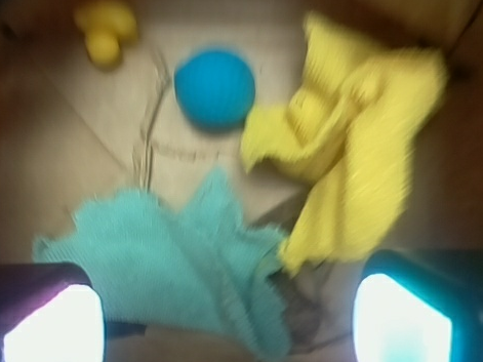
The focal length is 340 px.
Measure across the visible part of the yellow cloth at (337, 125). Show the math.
Physical span ≈ 11.0 cm
Edge pixels: (287, 272), (368, 39)
Span in pixels = √((368 − 287)² + (272 − 39)²) = 247 px
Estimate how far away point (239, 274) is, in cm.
15.5
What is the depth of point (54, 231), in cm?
17.9
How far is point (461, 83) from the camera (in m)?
0.147
